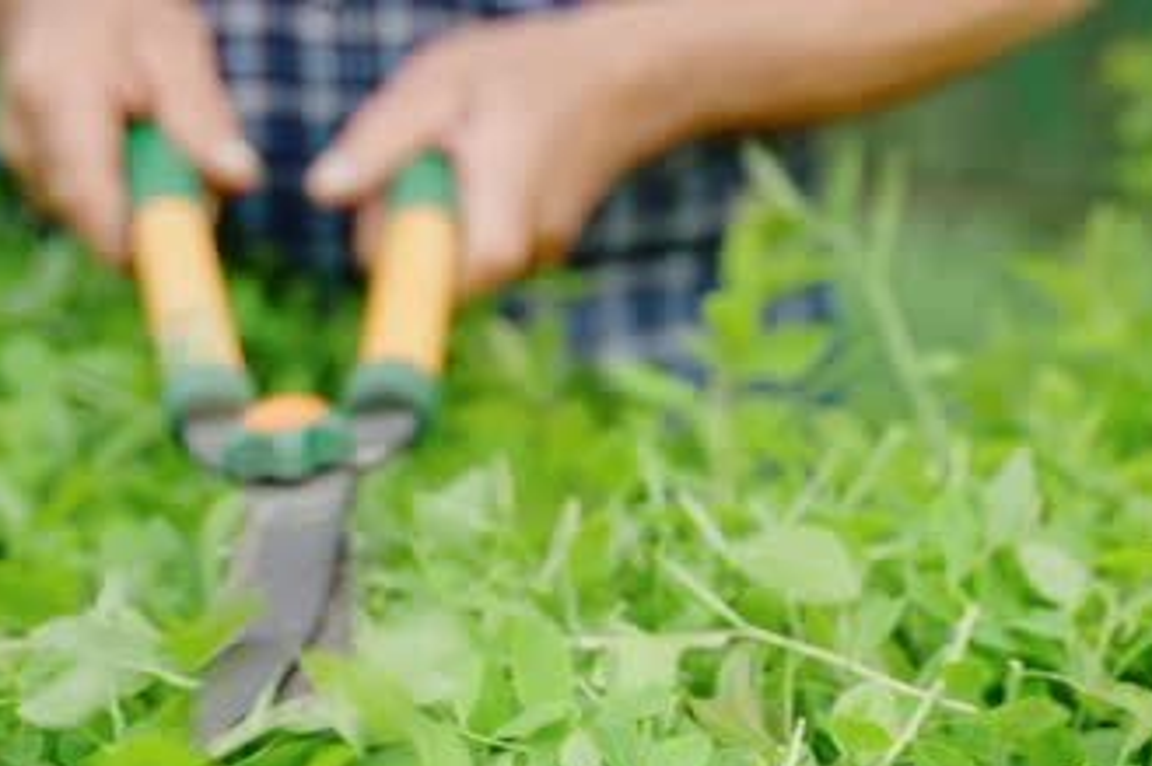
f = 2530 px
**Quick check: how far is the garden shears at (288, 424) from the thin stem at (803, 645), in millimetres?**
323 mm

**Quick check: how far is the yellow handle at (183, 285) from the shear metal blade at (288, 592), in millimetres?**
349 mm

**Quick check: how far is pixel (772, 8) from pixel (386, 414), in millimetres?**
640 mm

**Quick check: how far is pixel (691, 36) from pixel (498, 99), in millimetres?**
231 mm

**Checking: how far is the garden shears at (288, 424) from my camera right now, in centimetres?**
127.2 cm

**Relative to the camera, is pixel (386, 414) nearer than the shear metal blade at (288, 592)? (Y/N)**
N

